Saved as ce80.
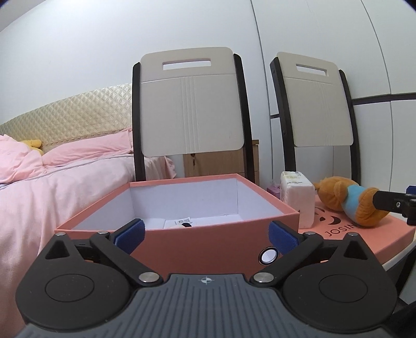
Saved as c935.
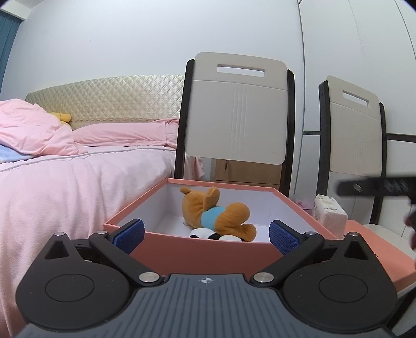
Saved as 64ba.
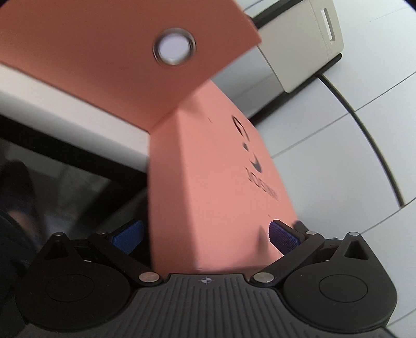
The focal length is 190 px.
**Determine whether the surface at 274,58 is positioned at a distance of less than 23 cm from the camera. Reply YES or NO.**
NO.

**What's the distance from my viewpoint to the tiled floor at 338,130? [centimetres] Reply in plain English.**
The depth of the tiled floor at 338,130 is 51.4 cm.

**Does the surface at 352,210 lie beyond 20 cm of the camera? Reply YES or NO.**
YES.

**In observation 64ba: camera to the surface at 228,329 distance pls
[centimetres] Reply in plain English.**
From the lens, the surface at 228,329 is about 3.8 cm away.

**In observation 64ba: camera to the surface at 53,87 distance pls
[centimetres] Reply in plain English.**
The camera sees the surface at 53,87 at a depth of 8.1 cm.

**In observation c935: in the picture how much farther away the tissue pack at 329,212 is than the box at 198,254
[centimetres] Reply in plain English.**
Relative to the camera, the tissue pack at 329,212 is deeper than the box at 198,254 by 11.3 cm.

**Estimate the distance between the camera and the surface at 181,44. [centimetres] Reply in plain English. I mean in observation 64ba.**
The camera is separated from the surface at 181,44 by 9.0 cm.

